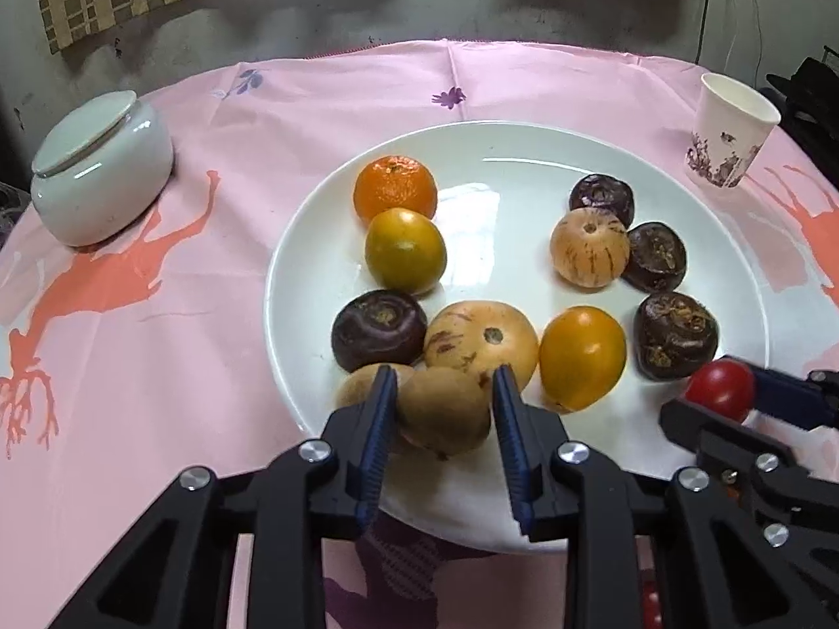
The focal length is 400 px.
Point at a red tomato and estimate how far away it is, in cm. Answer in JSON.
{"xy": [723, 385], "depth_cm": 11.1}
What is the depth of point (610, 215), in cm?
19.1
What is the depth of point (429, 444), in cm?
10.4
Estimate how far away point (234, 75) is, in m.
0.374
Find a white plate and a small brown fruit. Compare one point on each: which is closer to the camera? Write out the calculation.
White plate: at (504, 177), depth: about 25.5 cm
Small brown fruit: at (442, 406), depth: about 10.1 cm
Depths: 10.1 < 25.5
Closer to the camera: small brown fruit
